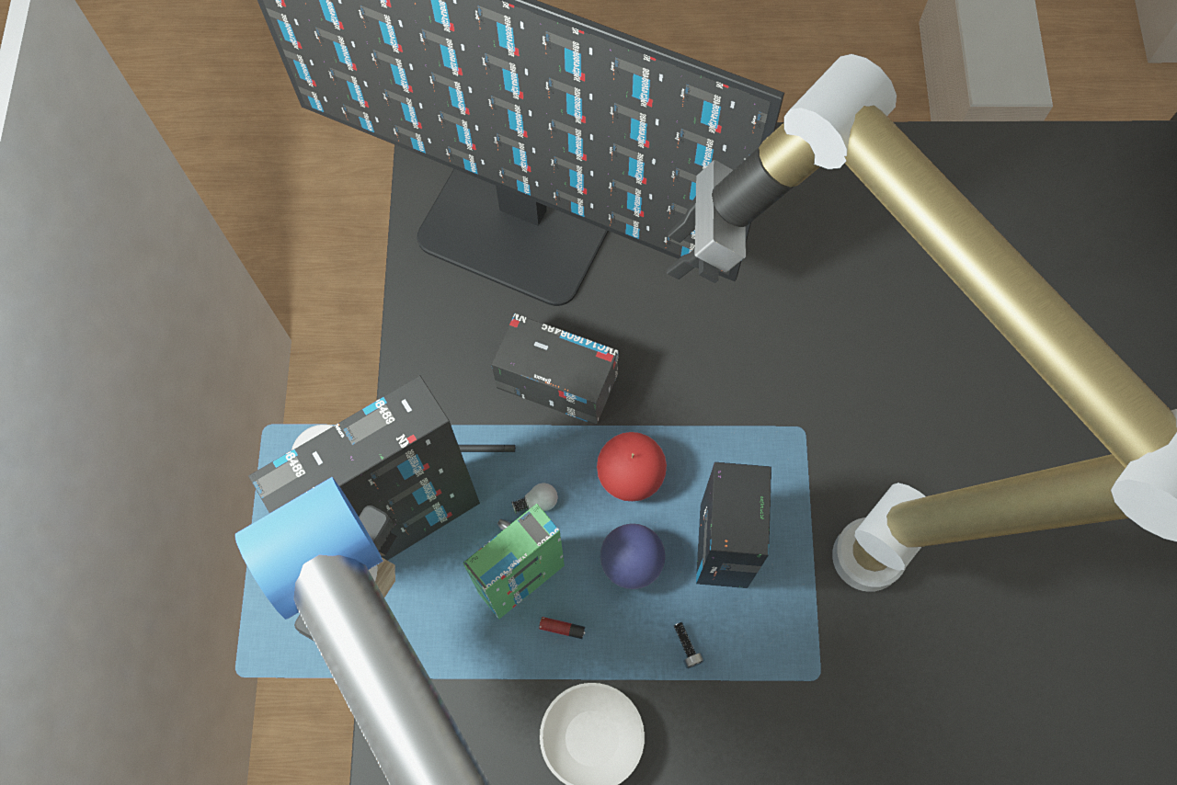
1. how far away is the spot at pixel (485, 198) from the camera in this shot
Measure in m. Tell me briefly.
Maybe 1.47 m.
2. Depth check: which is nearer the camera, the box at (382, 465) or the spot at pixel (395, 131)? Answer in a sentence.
That's the box at (382, 465).
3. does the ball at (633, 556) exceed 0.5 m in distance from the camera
yes
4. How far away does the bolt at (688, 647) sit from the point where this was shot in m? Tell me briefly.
1.26 m from the camera.
